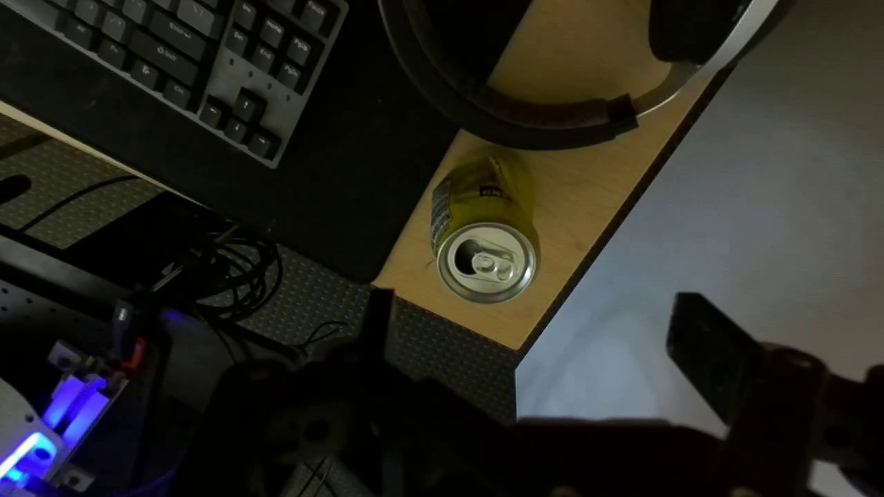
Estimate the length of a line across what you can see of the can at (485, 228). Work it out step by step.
Actual span ≈ 5.7 cm
Opposite edges: (431, 235), (531, 223)
Apparent span = √((531 − 431)² + (235 − 223)²) = 101 px
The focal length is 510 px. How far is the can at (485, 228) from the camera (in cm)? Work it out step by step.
Distance from the camera = focal length × actual span ÷ apparent span = 510 × 5.7 ÷ 101 = 28.8 cm
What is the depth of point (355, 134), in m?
0.375
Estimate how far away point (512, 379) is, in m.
1.492
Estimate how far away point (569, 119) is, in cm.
31.5
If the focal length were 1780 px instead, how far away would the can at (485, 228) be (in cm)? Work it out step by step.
Distance from the camera = focal length × actual span ÷ apparent span = 1780 × 5.7 ÷ 101 = 100.5 cm
